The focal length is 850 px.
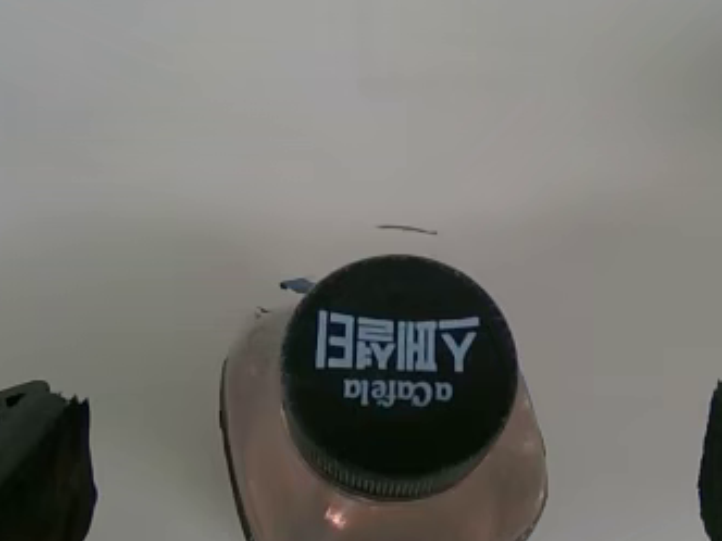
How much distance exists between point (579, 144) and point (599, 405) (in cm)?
11.1

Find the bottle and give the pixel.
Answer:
[390, 537]

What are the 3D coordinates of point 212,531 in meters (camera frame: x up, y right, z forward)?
(-0.087, -0.049, 0.284)

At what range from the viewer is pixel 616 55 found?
36.8cm

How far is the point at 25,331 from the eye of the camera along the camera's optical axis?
0.31 metres

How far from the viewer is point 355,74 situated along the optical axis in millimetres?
358

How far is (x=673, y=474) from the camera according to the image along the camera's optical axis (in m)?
0.29

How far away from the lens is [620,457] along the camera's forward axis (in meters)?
0.30

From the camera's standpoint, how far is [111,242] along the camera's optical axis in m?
0.33

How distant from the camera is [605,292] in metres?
0.32

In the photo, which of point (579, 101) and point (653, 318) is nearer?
point (653, 318)

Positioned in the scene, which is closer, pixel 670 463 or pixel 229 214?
pixel 670 463

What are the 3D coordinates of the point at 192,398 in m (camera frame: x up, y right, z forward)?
(-0.045, -0.058, 0.302)

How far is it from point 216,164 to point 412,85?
0.09 m

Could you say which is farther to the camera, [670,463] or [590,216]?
[590,216]

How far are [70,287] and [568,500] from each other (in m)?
0.19

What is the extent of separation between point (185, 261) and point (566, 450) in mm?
156

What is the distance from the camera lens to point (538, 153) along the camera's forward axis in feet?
1.14
